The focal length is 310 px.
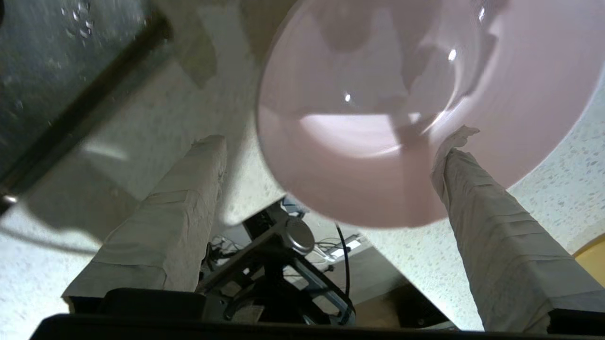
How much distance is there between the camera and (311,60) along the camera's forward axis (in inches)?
5.28

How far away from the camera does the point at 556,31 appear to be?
0.108 meters

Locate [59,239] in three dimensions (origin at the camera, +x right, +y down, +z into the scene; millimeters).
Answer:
(-169, 47, 209)

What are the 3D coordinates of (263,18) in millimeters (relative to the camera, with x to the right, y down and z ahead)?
(-17, -64, 127)

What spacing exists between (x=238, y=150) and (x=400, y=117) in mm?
89

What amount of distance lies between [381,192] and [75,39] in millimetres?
365

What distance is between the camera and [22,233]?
20.3 cm

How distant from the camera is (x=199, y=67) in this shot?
13.9 centimetres

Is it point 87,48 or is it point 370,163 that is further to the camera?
point 87,48

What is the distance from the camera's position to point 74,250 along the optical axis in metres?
0.217

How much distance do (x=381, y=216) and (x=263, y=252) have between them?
206mm

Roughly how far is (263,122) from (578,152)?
202 millimetres

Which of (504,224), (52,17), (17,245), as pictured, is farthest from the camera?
(52,17)

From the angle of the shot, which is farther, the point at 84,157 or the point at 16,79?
the point at 16,79

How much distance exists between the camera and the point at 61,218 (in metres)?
0.196

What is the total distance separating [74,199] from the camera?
187 millimetres

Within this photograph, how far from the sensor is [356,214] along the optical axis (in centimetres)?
14.7

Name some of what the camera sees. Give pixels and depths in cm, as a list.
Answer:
- pale pink bowl [401,108]: 15.5 cm
- speckled counter [543,199]: 21.4 cm
